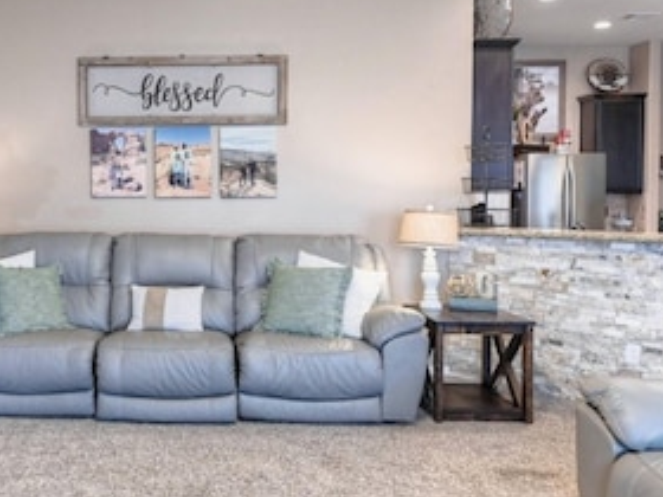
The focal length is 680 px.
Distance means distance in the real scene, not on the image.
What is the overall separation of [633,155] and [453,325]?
4642mm

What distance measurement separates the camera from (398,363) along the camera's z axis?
3828 mm

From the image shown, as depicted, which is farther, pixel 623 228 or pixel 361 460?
pixel 623 228

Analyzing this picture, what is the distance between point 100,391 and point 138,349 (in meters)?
0.32

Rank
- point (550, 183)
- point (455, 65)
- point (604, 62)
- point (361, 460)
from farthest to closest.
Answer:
point (604, 62)
point (550, 183)
point (455, 65)
point (361, 460)

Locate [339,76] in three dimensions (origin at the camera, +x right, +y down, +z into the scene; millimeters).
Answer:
(24, -1189, 4749)

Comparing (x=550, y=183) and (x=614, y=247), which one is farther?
(x=550, y=183)

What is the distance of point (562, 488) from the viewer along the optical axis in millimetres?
3242

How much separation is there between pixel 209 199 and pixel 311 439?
6.08 ft

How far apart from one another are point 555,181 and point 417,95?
88.4 inches

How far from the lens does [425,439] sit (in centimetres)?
373

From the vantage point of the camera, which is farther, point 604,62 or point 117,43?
point 604,62

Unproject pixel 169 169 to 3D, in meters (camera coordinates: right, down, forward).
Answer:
(-1.14, -0.56, 4.58)

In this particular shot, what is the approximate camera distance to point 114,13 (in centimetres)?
444

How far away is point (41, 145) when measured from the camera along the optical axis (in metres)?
4.41

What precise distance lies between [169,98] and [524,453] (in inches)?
117

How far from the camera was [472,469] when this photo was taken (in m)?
3.37

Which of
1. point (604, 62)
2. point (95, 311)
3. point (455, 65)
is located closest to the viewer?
point (95, 311)

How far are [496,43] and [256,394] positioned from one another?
3001 mm

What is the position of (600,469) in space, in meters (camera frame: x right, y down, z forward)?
(0.83, 0.72, 2.54)

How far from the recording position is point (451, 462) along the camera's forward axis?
343 cm

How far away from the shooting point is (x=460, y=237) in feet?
15.8

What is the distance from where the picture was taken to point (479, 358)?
4.94 meters
